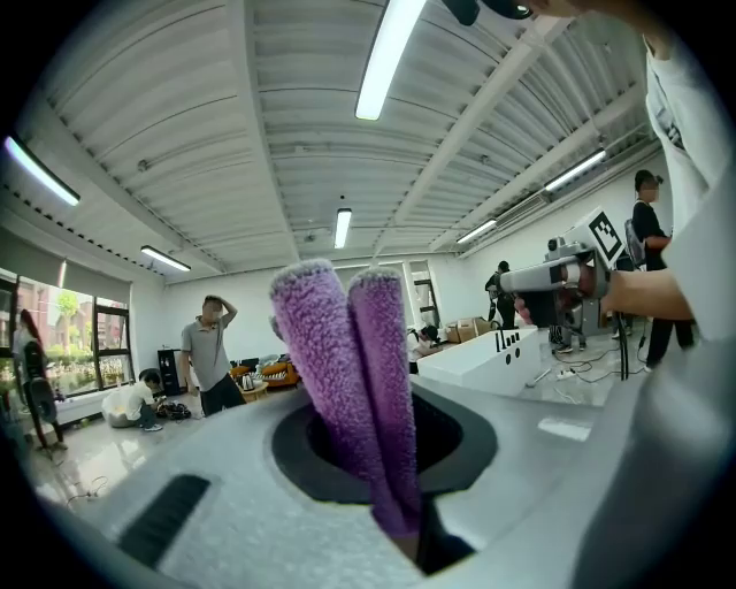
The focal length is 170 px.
Guess how far the spot at pixel (267, 237) is from the lens.

around 9.4 ft

Looking at this photo, what's the depth of the spot at pixel (452, 327)?

around 14.6 ft

How much more distant than the spot at pixel (380, 339) is the spot at pixel (301, 192)?

around 6.5 ft

What depth does the camera see the spot at pixel (491, 216) at?

around 11.6 ft

